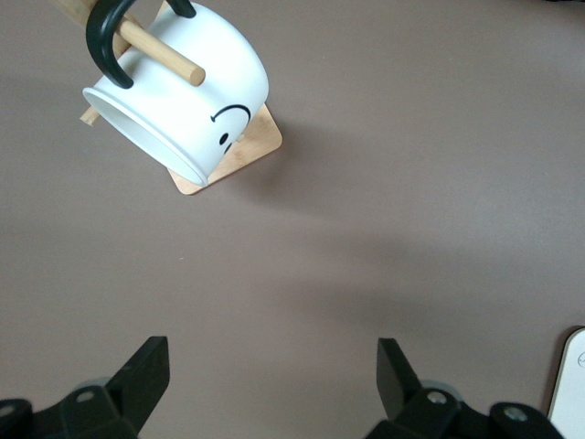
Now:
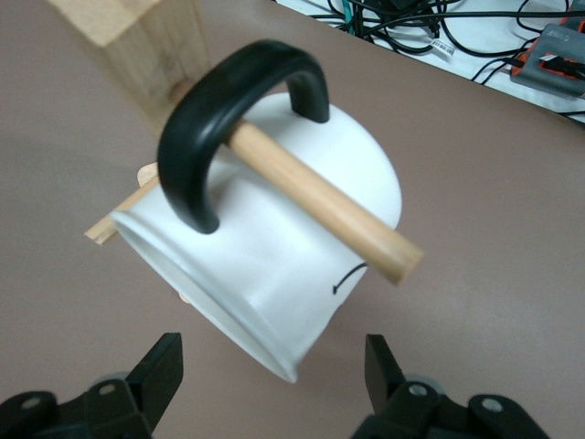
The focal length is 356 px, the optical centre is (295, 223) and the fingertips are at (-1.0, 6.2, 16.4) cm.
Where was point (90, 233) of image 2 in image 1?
[83, 117]
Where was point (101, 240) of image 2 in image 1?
[90, 121]
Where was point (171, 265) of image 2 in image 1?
[120, 118]
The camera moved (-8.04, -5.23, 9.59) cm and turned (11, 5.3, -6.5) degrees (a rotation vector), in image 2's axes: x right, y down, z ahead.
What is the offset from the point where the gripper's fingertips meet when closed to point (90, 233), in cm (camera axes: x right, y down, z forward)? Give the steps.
Same point in image 1: (83, 117)
Lens distortion: small
With the camera's turn undone = (83, 117) rotated by (-11, -5.3, 6.5) degrees = (57, 159)
Parallax in y = 159 − 233 = -74 px
Pixels from centre = 159 − 223 = -64 px
Depth = (focal length × move down − pixels from centre × move ahead) ÷ parallax = (356 × (-5.23) − (-64) × 9.59) ÷ (-74) = (-1861.88 − (-613.76)) ÷ (-74) = -1248.12 ÷ (-74) = 16.9 cm
Right of the camera = (x − centre x) × depth ÷ focal length = (90 − 295) × 16.9 ÷ 356 = -9.7 cm
Down from the camera = (y − centre y) × depth ÷ focal length = (233 − 223) × 16.9 ÷ 356 = 0.5 cm
From the fingertips = (right, down, depth) − fingertips = (-9.7, 0.5, 16.9) − (-1.0, 6.2, 16.4) = (-8.7, -5.7, 0.5) cm
Is that point where the fingertips would close? no
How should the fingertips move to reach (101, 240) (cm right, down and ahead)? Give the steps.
Same point in image 1: (90, 121)
Lens distortion: small
With the camera's turn undone = (90, 121) rotated by (-11, -5.3, 6.5) degrees = (63, 164)
Parallax in y = 164 − 240 = -76 px
Pixels from centre = 164 − 223 = -59 px
Depth = (focal length × move down − pixels from centre × move ahead) ÷ parallax = (356 × (-5.23) − (-59) × 9.59) ÷ (-76) = (-1861.88 − (-565.81)) ÷ (-76) = -1296.07 ÷ (-76) = 17.1 cm
Right of the camera = (x − centre x) × depth ÷ focal length = (101 − 295) × 17.1 ÷ 356 = -9.3 cm
Down from the camera = (y − centre y) × depth ÷ focal length = (240 − 223) × 17.1 ÷ 356 = 0.8 cm
From the fingertips = (right, down, depth) − fingertips = (-9.3, 0.8, 17.1) − (-1.0, 6.2, 16.4) = (-8.3, -5.4, 0.7) cm
Is that point where the fingertips would close? no
